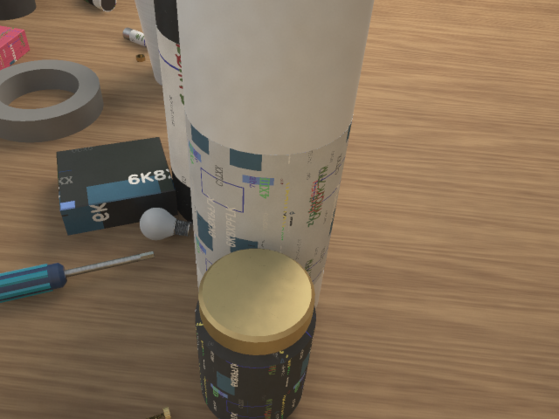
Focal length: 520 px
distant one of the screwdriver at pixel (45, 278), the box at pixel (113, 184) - the box
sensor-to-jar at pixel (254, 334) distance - 24.0 centimeters
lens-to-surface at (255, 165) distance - 24.6 centimeters
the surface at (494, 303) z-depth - 38.3 centimeters
